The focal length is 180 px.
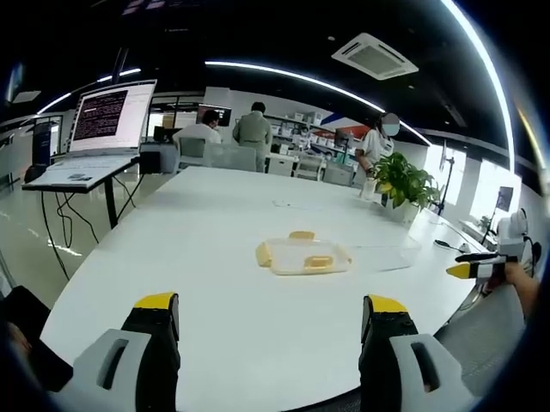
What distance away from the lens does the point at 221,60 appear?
296.1 cm

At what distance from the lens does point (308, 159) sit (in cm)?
310.0

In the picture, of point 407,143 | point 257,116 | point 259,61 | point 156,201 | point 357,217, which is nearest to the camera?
point 156,201

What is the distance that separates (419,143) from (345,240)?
736.1 centimetres

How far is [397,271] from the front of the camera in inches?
13.92

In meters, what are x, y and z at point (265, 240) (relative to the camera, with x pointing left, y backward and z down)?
(0.013, -0.401, 0.062)

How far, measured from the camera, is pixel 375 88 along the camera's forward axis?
3.117 metres

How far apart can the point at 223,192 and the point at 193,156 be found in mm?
1658

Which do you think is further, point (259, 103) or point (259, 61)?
point (259, 61)

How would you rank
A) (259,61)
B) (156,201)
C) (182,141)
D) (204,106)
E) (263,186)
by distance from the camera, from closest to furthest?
(156,201), (263,186), (182,141), (204,106), (259,61)

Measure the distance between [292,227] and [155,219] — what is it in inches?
14.56

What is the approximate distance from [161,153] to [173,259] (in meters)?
4.770

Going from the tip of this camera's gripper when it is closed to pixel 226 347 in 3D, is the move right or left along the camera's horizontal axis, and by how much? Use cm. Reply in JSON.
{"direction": "left", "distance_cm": 5.0}

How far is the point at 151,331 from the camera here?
0.054 meters

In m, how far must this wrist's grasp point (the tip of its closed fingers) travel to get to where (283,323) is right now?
0.132

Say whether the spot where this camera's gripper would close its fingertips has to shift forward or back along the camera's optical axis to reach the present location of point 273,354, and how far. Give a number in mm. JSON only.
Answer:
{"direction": "forward", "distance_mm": 40}

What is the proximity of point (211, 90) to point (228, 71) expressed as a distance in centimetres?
96.6

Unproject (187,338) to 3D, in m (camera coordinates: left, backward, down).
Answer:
(0.099, -0.159, 0.148)

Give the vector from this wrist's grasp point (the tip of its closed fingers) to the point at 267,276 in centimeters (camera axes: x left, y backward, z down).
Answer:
(0.5, -17.3, 5.9)

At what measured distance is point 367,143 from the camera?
58.49 inches

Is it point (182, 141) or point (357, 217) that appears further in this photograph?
point (182, 141)

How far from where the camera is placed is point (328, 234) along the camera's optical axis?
493mm

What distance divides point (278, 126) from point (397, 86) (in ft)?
12.380

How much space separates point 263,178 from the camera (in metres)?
1.077

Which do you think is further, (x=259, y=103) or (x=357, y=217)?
(x=259, y=103)

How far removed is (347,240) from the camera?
476 mm

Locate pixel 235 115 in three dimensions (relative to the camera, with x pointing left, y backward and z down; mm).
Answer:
(1164, -5082, -3072)
